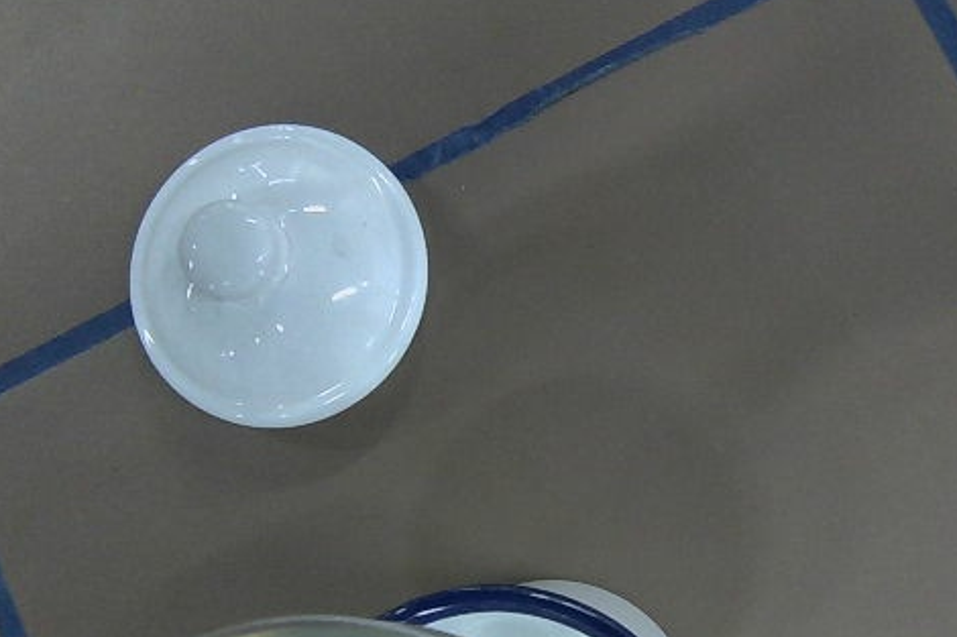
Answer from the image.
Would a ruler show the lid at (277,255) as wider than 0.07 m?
yes

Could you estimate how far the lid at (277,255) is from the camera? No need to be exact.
0.31 m

